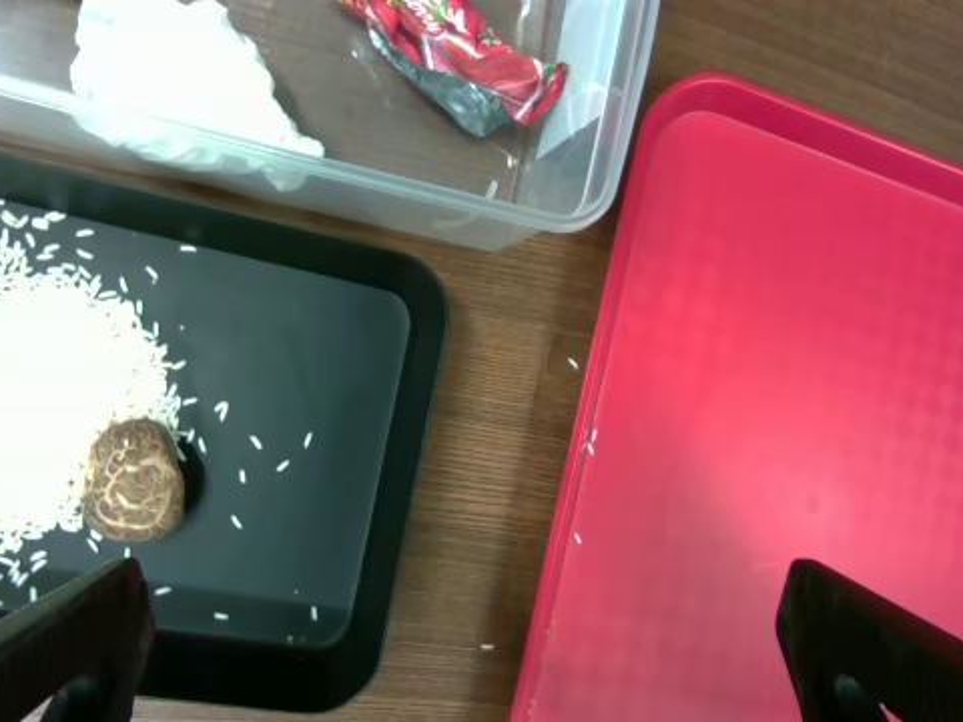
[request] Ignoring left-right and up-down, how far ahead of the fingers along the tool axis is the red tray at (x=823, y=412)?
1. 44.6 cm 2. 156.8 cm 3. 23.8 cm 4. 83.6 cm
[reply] 3.
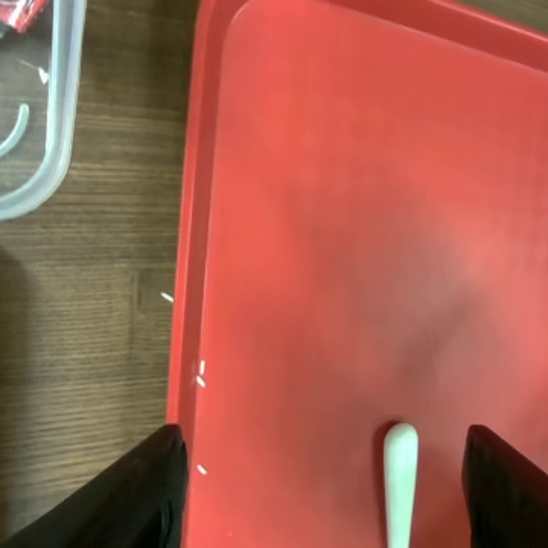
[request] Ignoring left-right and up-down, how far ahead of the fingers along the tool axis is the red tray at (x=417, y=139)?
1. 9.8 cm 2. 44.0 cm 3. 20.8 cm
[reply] 3.
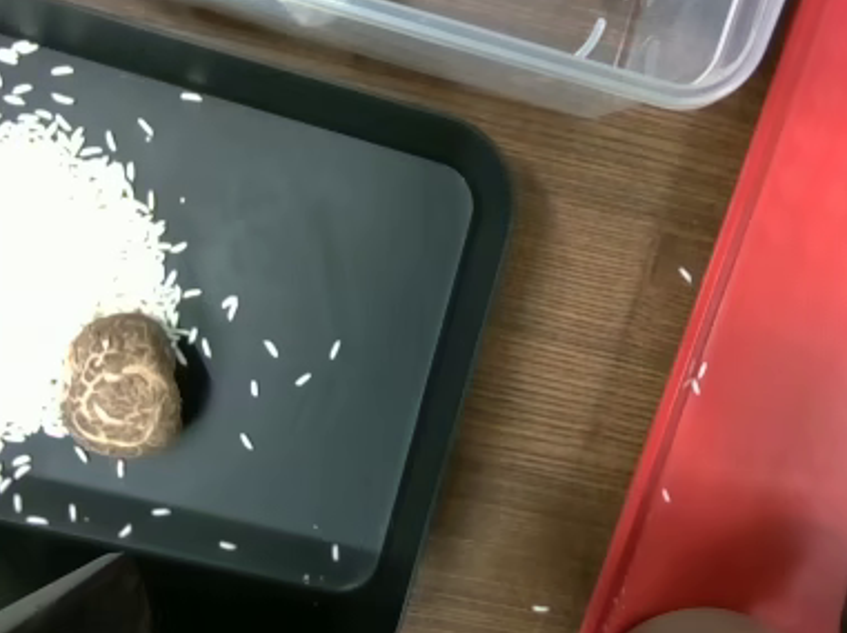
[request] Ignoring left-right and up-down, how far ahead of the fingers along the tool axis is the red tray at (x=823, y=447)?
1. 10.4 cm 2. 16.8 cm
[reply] 2.
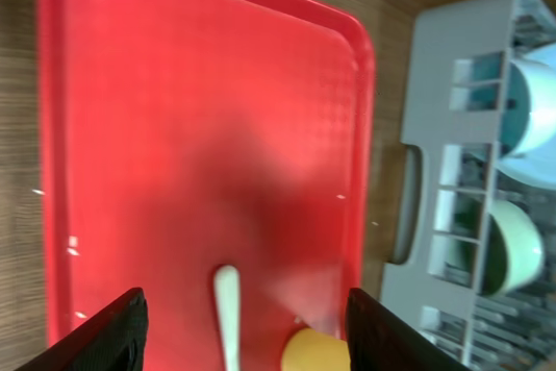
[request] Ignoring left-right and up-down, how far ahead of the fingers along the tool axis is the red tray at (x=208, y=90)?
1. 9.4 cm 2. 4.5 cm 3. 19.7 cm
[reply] 3.
